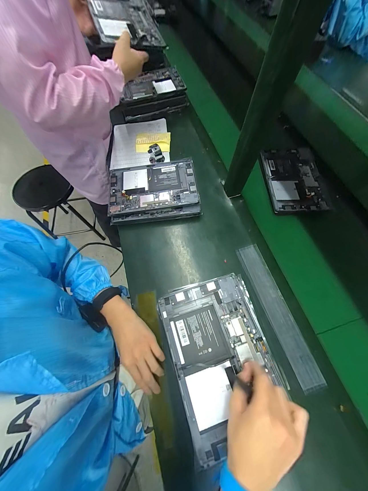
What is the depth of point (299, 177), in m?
0.541
